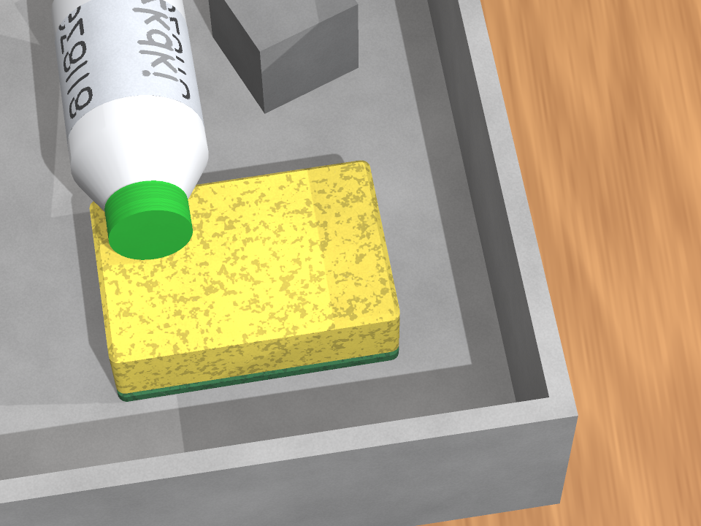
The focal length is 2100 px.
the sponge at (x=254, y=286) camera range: 75.3 centimetres
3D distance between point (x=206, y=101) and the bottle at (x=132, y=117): 9.5 centimetres
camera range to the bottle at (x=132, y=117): 74.1 centimetres
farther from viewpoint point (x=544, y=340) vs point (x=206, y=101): point (x=206, y=101)
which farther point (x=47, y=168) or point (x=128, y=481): point (x=47, y=168)
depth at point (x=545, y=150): 82.5 centimetres
